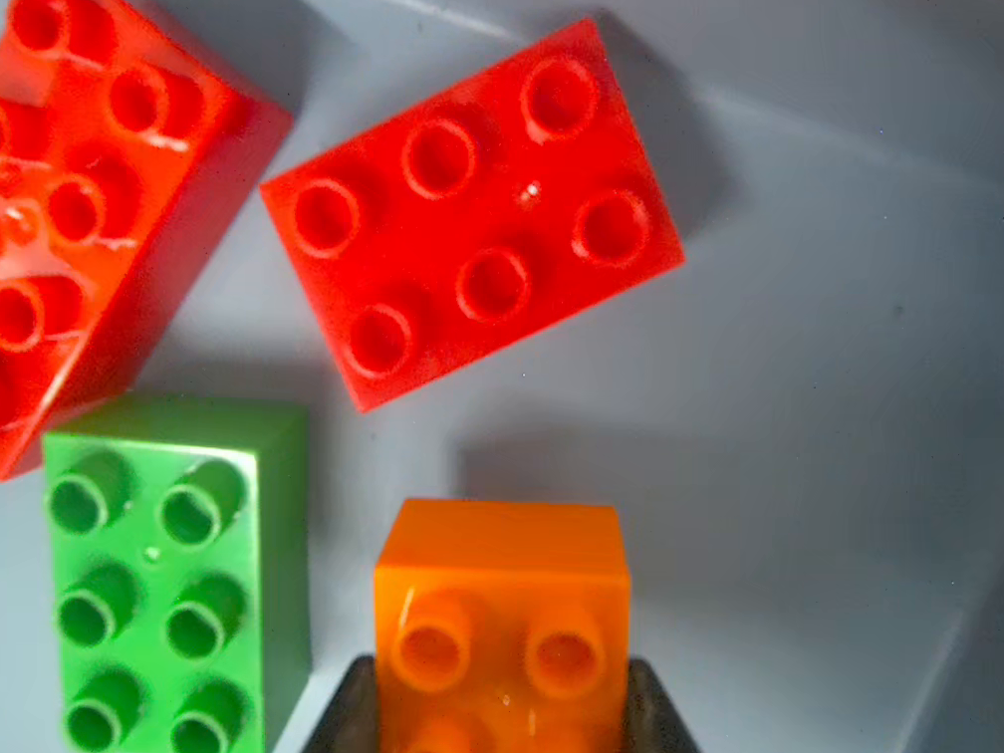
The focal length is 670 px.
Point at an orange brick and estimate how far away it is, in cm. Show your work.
Position in the image: (501, 585)
Edges: (379, 707), (623, 707)
Size in the image = 623 - 379 = 244 px
True size: about 3.0 cm
Distance from the camera = focal length * true size / size in the image = 670 * 3.0 / 244 = 8.2 cm
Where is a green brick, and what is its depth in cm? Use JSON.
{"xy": [176, 477], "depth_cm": 9.2}
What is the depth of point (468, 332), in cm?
8.9
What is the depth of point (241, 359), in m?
0.113
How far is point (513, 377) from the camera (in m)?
0.111
